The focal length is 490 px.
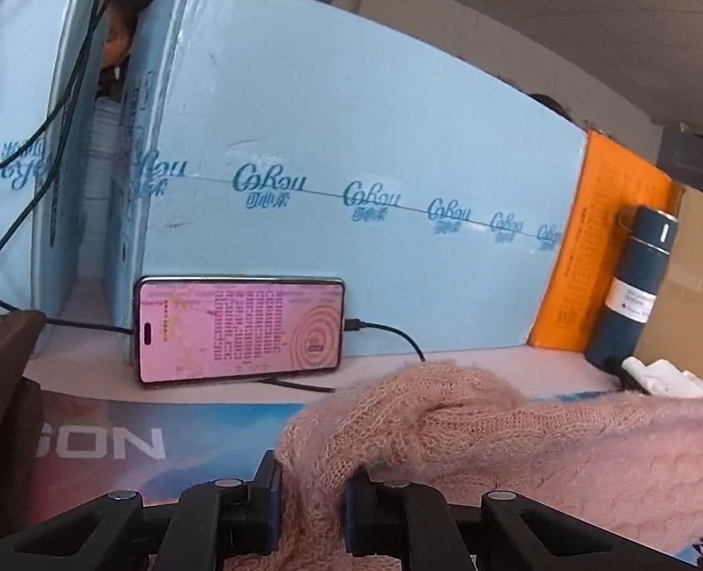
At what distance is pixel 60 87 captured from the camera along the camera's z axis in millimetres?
239

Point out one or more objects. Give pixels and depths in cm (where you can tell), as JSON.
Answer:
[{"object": "light-blue Cobou box", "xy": [347, 181], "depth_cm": 35.2}, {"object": "pink cable-knit sweater", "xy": [529, 454]}, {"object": "smartphone", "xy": [240, 327], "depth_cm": 32.6}]

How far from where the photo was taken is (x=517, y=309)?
1.749ft

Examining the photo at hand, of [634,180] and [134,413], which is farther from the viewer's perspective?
[634,180]

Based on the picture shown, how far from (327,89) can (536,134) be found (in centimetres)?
24.3

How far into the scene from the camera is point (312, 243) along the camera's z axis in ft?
1.154

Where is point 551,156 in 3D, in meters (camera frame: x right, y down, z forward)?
(0.213, -0.142, 0.478)

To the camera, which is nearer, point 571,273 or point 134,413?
point 134,413

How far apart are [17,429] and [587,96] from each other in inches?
219.92

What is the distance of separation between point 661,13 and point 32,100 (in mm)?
3790

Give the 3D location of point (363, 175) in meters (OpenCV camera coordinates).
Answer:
(0.010, -0.082, 0.358)

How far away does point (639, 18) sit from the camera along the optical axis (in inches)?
108.95

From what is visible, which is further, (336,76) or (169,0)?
(336,76)

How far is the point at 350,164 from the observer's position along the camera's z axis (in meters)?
0.349

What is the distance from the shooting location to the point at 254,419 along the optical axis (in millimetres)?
289

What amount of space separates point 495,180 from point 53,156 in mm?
368

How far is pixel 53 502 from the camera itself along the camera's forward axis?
175mm

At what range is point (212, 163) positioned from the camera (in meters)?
0.293
